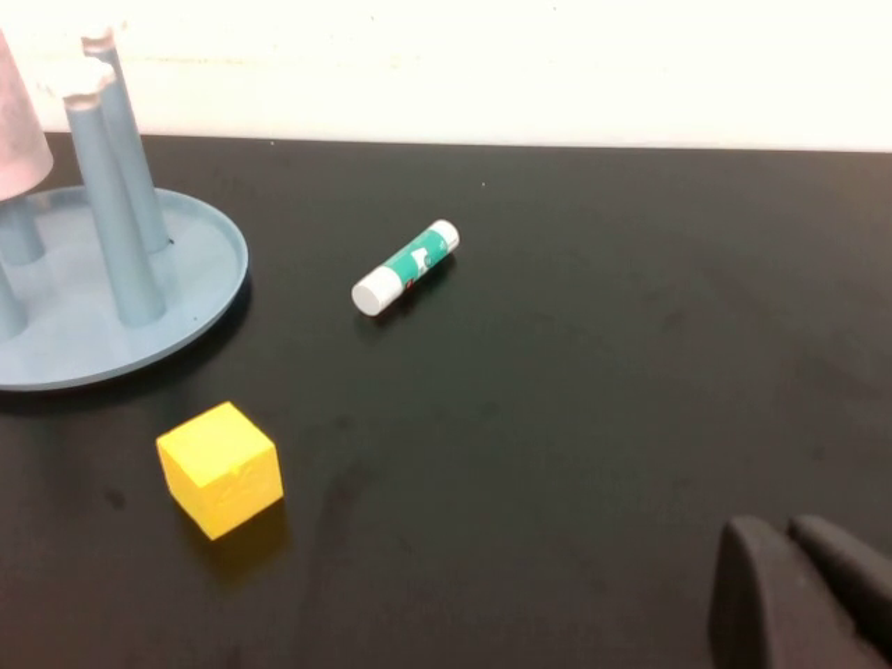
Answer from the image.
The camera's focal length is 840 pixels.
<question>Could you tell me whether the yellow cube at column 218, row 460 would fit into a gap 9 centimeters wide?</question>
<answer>Yes.</answer>
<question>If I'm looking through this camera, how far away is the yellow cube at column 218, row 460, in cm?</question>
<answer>33.7</answer>
